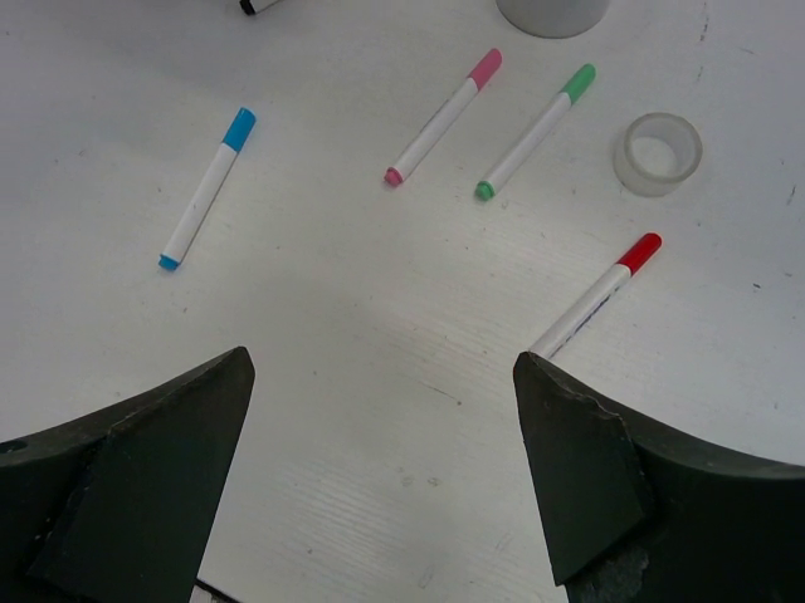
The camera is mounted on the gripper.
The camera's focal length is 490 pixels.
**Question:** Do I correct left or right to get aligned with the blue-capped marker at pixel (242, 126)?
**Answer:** left

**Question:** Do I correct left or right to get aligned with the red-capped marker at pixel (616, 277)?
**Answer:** right

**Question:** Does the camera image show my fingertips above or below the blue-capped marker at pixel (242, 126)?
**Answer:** below

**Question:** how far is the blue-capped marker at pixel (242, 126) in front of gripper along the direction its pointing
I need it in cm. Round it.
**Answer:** 23 centimetres

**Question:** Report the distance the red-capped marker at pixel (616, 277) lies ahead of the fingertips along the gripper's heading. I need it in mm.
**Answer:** 126 millimetres

